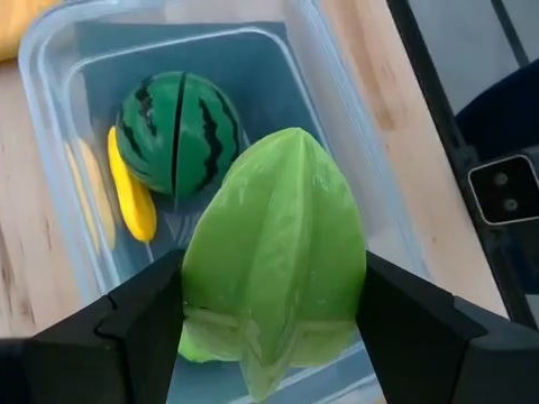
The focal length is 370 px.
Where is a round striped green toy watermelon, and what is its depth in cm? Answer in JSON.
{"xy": [177, 119], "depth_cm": 15.8}
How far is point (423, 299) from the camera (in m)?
0.073
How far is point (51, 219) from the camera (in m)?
0.203
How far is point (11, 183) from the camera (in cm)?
20.2
